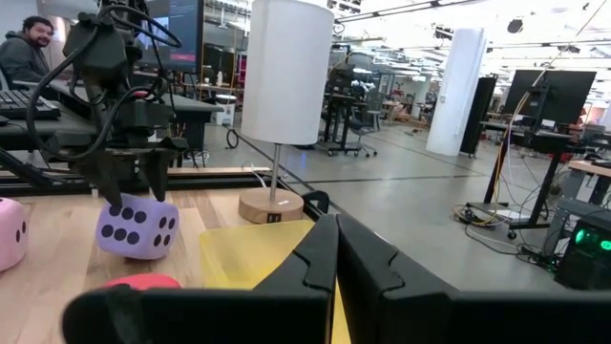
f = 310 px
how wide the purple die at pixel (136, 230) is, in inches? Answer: 4 in
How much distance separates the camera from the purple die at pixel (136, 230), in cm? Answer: 43 cm
